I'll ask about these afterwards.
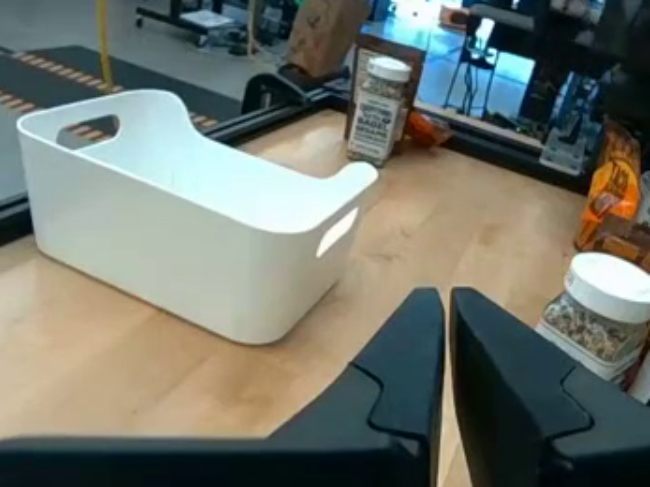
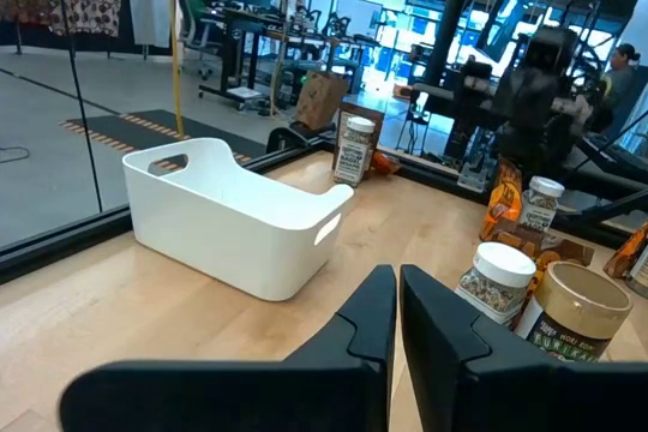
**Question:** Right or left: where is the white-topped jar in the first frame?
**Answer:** right

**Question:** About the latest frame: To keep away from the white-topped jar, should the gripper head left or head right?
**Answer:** left

